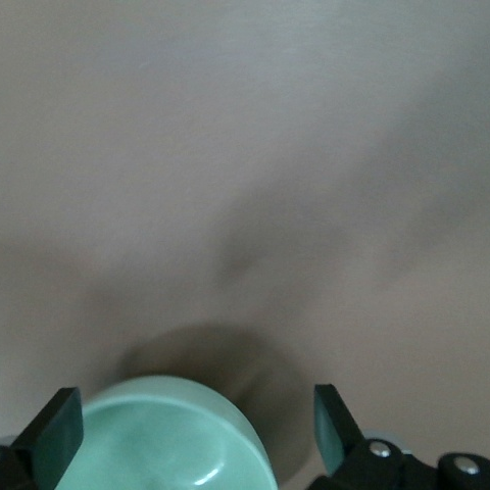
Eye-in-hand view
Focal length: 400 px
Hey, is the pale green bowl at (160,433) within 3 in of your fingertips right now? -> No
